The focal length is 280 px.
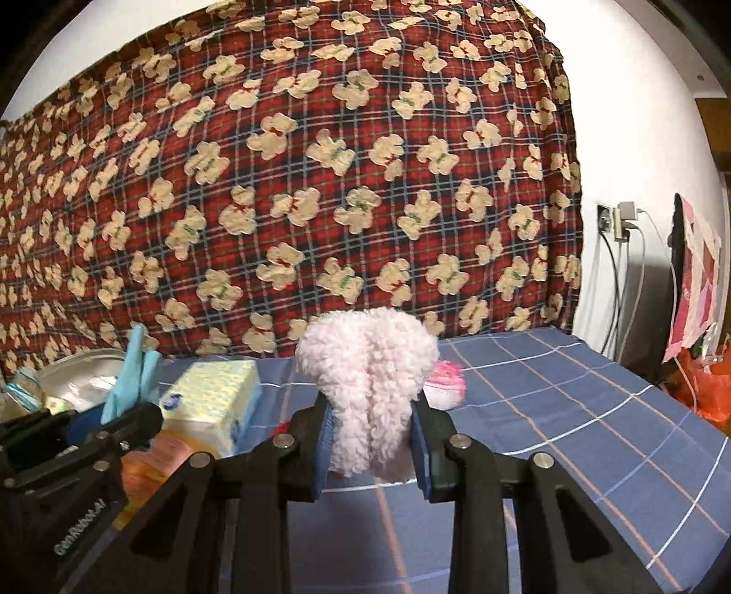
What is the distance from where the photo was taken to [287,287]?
431 millimetres

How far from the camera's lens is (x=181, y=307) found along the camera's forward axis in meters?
0.40

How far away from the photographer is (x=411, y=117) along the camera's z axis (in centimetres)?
38.5

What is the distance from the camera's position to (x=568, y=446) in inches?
8.31

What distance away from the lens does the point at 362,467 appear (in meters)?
0.10

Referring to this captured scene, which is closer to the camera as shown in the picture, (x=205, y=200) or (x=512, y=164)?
(x=205, y=200)

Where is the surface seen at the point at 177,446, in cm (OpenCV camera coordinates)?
(-15.2, 10.5, 16.7)

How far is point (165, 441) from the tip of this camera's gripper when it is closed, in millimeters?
186

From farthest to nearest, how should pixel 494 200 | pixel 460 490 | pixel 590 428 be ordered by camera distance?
pixel 494 200 > pixel 590 428 > pixel 460 490

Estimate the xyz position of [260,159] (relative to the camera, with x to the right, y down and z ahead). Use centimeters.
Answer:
(-16.3, -23.4, 35.2)

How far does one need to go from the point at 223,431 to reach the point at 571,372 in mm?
465

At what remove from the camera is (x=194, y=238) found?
36.7 cm

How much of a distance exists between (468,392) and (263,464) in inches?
12.63

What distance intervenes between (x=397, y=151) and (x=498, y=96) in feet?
0.85

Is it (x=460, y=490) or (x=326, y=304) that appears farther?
(x=326, y=304)

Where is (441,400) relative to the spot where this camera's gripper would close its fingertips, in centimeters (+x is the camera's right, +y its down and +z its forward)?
(7.7, 5.7, 15.9)

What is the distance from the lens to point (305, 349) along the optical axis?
4.33 inches

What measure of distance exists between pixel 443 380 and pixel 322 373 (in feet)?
0.72

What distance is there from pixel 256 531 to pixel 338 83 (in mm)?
498

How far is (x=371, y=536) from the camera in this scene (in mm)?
155

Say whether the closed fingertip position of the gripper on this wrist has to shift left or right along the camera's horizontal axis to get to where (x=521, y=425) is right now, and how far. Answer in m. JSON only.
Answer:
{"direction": "right", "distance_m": 0.167}

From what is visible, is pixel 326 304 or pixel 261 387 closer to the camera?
pixel 261 387

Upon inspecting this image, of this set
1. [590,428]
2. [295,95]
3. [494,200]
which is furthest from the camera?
[494,200]

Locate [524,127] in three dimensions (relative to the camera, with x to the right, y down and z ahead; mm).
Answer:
(322, -387, 418)

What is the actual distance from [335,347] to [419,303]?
0.40 m

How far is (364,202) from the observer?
0.41 metres

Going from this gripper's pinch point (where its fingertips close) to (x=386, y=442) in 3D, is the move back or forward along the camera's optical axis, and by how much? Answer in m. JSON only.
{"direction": "back", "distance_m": 0.034}
